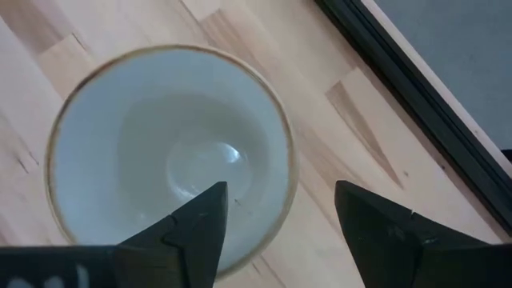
> Are my finger tips less than 0.3 metres off from the black frame rail at column 484, row 176? Format: JSON
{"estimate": true}
> Which direction and how far sideways to align the fingertips with the white mug at column 206, row 131 (m)? Round it. Format: JSON Count right as positive.
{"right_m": -0.05}
> Would the hand remain short of the white mug at column 206, row 131 following a 0.16 metres forward move along its axis? Format: JSON
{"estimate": false}
